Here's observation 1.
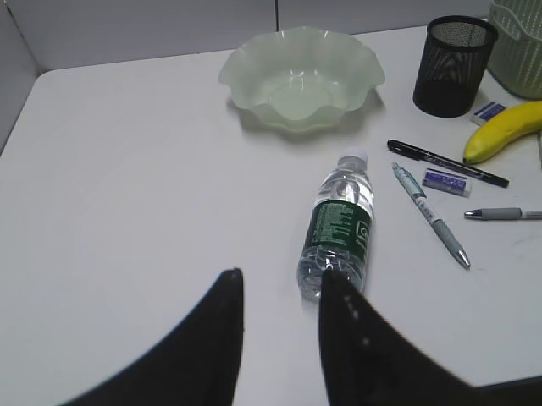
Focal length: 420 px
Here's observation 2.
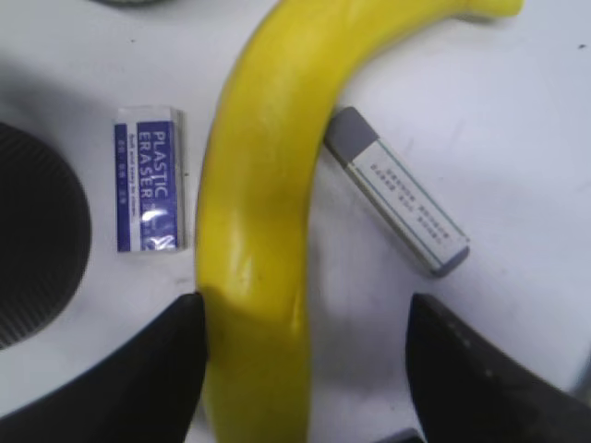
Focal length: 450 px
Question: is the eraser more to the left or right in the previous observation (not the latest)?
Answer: Right

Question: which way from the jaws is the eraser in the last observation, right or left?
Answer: Left

